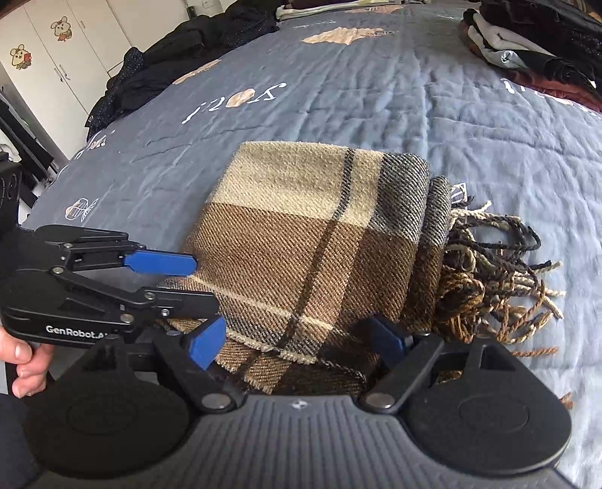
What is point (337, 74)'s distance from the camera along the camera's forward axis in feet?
1.322

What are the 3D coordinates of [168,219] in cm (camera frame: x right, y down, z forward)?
(-14.9, -3.8, 29.8)

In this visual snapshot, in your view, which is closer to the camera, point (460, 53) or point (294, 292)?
point (294, 292)

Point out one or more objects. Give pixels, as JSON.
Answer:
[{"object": "white wardrobe", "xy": [57, 56]}]

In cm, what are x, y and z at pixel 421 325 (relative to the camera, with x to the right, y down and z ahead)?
(6.7, 3.9, 13.6)

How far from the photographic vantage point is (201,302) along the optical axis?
16.1cm

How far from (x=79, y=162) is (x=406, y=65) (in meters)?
0.909

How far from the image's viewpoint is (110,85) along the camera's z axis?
44.73 inches

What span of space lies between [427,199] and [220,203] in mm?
154

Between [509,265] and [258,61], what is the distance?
718mm

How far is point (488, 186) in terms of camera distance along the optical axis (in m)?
0.188

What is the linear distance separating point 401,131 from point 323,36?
0.604m

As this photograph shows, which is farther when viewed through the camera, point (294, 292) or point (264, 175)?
point (264, 175)

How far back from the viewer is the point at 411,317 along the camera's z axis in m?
0.140

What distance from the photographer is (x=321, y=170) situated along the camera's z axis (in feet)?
0.643

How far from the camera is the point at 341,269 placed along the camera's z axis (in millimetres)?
162

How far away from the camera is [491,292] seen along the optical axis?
131 mm

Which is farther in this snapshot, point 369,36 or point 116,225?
point 369,36
